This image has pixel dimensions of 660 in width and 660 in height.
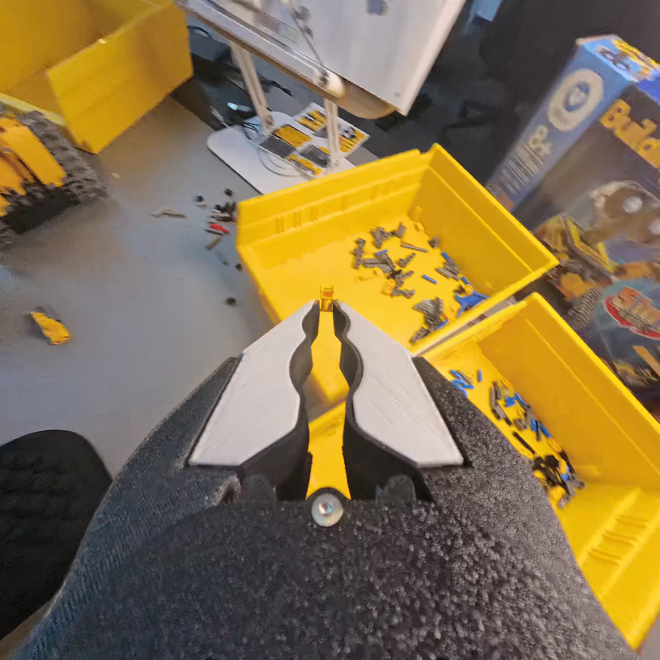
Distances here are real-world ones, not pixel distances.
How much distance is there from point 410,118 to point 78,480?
2295mm

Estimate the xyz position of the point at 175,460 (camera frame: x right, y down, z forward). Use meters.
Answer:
(-0.035, 0.030, 0.064)

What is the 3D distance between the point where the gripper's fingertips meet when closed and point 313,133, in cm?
47.8

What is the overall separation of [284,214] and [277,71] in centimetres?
47.9

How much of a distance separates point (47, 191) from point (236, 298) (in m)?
0.246

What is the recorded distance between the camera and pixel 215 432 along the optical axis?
0.230 feet

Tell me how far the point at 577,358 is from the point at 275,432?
1.066 ft

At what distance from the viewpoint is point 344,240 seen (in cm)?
40.3

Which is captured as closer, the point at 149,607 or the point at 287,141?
the point at 149,607

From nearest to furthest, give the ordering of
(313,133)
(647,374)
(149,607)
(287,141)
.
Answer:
1. (149,607)
2. (647,374)
3. (287,141)
4. (313,133)

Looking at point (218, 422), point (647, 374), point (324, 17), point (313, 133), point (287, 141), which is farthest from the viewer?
point (313, 133)

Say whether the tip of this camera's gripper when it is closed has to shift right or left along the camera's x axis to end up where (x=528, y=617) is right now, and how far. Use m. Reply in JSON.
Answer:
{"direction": "right", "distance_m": 0.029}

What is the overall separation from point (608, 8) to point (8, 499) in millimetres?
2406

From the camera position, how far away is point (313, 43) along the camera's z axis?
10.71 inches

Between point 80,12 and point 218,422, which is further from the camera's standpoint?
point 80,12

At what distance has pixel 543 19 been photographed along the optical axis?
1.402 metres

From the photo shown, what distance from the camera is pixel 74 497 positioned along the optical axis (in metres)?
0.228

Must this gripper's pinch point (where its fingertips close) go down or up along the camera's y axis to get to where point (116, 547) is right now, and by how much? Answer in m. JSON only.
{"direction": "down", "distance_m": 0.054}

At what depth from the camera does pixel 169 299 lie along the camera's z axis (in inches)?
13.07

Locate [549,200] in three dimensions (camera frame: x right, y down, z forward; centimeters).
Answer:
(25.4, -14.9, 32.0)

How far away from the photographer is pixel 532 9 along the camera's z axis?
141.0 cm

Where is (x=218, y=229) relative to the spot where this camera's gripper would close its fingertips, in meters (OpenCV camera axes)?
(-0.154, -0.123, 0.227)

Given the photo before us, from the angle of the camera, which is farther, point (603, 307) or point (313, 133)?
point (313, 133)

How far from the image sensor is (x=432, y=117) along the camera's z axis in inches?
72.74

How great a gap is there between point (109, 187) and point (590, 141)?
57.3 centimetres

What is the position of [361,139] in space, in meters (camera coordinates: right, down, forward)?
(0.058, -0.353, 0.514)

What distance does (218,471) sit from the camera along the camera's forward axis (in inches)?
2.44
